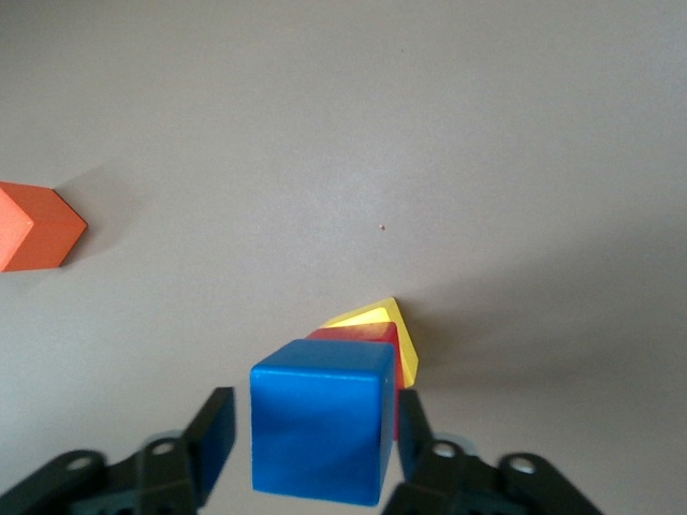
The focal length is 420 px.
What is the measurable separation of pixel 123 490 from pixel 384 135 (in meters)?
0.247

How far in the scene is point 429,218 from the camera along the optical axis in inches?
11.13

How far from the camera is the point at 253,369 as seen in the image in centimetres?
15.8

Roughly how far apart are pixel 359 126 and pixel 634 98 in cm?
17.3

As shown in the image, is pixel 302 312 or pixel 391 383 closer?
pixel 391 383

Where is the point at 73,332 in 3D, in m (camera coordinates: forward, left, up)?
(0.352, 0.233, -0.062)

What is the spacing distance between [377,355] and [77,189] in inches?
12.21

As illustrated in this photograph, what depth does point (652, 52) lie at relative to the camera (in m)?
0.249

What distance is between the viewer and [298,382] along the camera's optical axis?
0.153m

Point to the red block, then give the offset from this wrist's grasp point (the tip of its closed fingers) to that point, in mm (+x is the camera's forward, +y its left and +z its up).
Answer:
[364, 335], offset (50, -20, 21)

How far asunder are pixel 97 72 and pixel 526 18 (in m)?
0.327

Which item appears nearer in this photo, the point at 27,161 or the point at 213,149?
the point at 213,149

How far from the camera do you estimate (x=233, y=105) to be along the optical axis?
0.311 m

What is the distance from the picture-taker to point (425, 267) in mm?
285

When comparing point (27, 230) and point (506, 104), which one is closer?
point (506, 104)

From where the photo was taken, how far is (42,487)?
9.8 cm

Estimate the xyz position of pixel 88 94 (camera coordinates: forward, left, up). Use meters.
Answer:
(0.339, 0.212, 0.135)

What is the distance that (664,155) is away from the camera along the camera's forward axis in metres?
0.250
